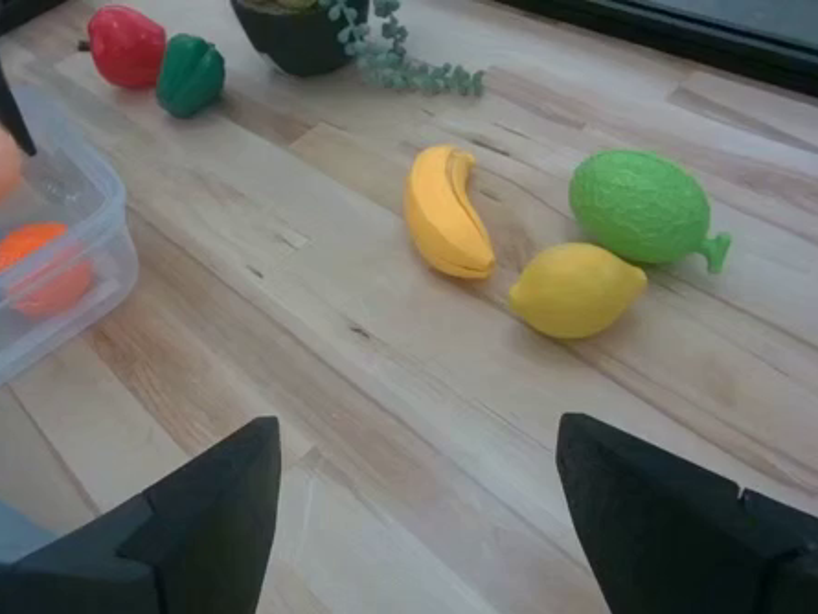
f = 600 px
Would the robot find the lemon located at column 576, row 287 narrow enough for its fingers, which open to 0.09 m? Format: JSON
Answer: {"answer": true}
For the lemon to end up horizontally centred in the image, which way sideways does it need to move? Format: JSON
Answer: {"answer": "left"}
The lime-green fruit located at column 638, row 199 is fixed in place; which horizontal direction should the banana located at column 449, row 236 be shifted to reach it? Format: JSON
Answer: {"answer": "right"}
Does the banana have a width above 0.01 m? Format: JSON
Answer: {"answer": true}
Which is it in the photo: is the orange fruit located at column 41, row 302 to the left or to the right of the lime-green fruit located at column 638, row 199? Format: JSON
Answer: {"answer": "left"}
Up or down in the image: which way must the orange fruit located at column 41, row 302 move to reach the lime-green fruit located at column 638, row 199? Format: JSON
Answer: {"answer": "up"}
